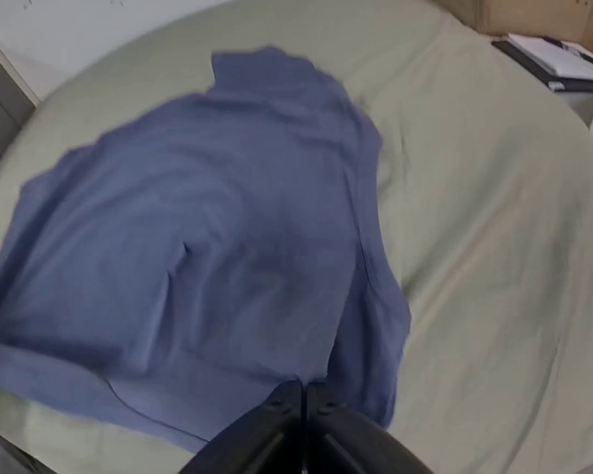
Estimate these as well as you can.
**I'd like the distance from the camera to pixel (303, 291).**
0.227 meters

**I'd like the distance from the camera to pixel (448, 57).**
0.369 meters

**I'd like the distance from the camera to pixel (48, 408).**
0.228 meters

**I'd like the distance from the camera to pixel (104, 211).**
0.343 meters

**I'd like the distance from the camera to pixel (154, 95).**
0.496 meters

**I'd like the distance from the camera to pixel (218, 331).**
0.227 meters

